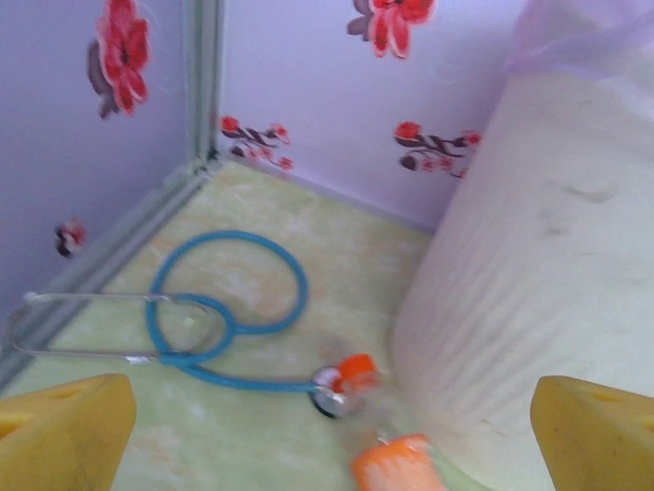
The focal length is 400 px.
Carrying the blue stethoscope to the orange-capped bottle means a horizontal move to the right in the frame.
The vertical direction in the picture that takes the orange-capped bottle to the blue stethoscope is up.
